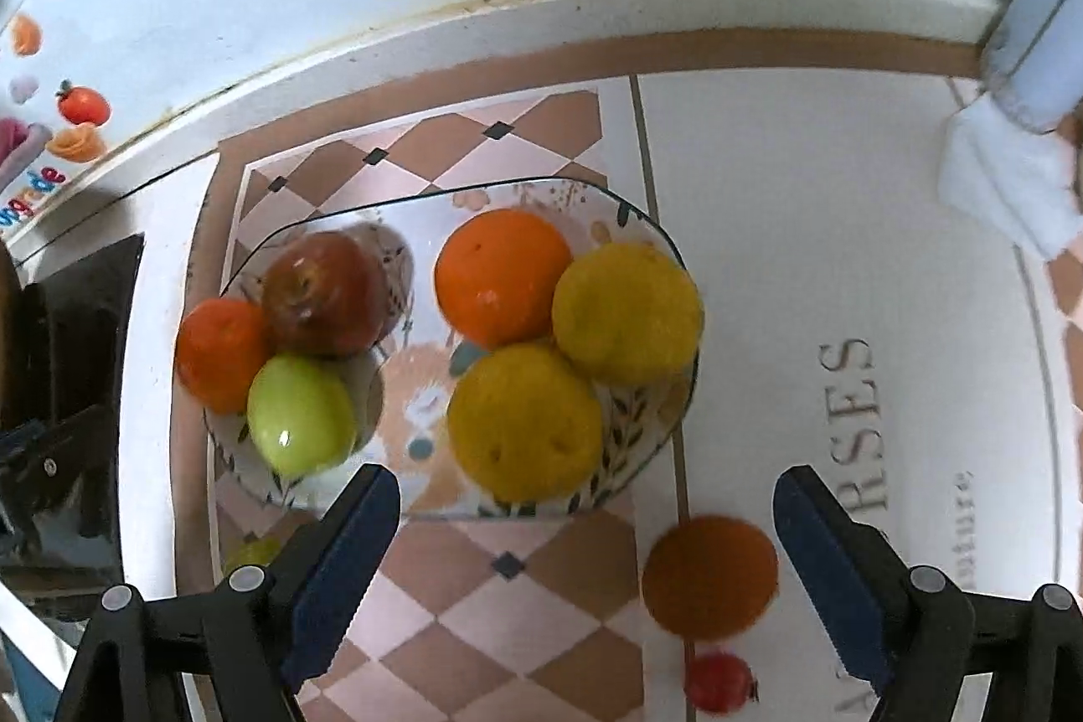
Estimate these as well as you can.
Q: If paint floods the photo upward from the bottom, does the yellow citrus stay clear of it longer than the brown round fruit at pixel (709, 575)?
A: yes
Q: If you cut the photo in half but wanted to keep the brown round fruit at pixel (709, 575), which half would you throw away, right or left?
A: left
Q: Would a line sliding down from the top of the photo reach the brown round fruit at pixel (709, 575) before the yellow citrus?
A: no
